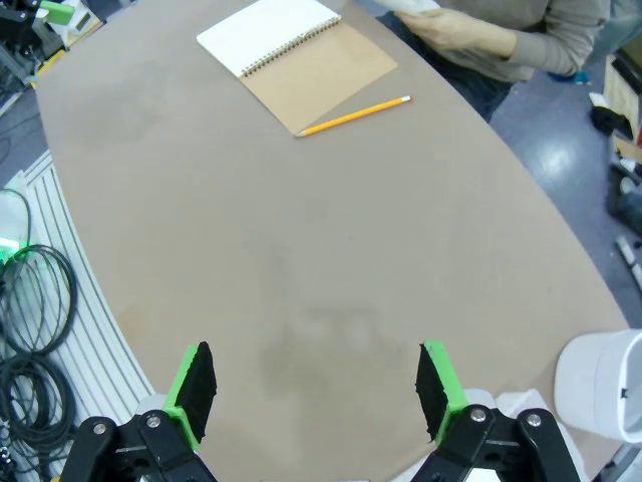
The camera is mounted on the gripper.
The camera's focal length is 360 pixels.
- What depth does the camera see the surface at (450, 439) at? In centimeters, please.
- 8.4 cm.
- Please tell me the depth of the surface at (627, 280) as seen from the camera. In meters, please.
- 1.319 m.
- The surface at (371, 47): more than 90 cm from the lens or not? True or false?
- False.
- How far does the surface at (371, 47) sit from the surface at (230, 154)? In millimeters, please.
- 286 mm.
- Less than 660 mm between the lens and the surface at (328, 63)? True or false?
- True.
